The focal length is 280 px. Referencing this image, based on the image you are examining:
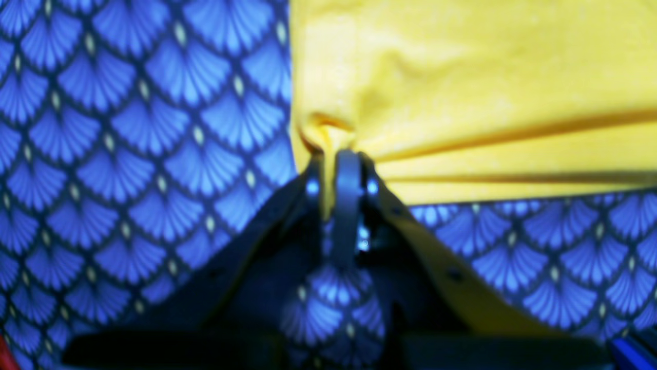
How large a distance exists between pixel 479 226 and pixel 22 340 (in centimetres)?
27.6

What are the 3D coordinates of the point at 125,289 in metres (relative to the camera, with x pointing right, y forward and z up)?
(-0.117, 0.155, -0.057)

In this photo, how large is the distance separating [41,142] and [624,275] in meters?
0.317

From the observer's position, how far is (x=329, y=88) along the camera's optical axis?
126 millimetres

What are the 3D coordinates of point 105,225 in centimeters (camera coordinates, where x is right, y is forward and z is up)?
(-12.3, 14.9, -2.0)

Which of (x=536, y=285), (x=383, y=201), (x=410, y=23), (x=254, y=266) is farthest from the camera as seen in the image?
(x=536, y=285)

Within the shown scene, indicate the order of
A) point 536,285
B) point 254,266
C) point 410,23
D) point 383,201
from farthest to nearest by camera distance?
point 536,285 → point 410,23 → point 383,201 → point 254,266

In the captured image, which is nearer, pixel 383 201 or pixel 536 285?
pixel 383 201

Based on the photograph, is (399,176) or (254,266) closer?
(254,266)

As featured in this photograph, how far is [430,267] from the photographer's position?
6.4 cm

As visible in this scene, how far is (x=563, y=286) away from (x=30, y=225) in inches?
11.52

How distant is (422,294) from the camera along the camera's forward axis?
65 mm

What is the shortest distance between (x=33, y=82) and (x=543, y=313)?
0.291 m

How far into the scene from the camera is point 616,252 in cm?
14.5

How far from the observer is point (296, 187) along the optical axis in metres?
0.096

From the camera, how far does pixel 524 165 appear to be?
0.134 m

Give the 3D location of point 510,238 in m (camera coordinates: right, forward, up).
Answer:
(0.092, 0.145, -0.027)

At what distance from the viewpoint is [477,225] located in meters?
0.143

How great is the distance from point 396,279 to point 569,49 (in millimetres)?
137

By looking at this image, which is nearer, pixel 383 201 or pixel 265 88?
pixel 383 201

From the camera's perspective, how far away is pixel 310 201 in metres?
0.096

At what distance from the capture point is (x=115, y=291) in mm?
156

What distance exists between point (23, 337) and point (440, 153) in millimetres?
265
